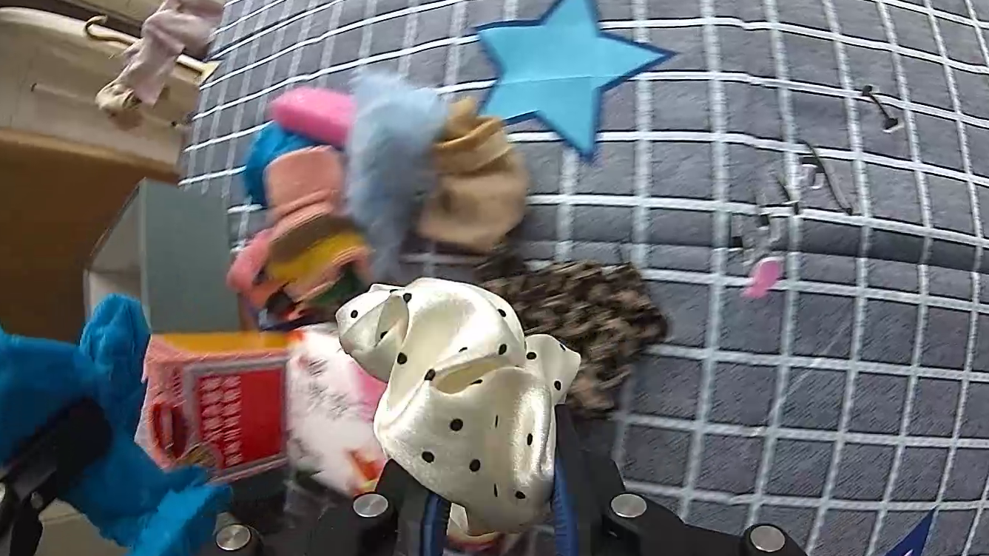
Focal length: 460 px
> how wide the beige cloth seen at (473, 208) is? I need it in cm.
5.1 centimetres or so.
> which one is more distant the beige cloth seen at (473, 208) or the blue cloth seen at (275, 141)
the blue cloth
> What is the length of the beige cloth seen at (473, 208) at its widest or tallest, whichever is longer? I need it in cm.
It measures roughly 7.3 centimetres.
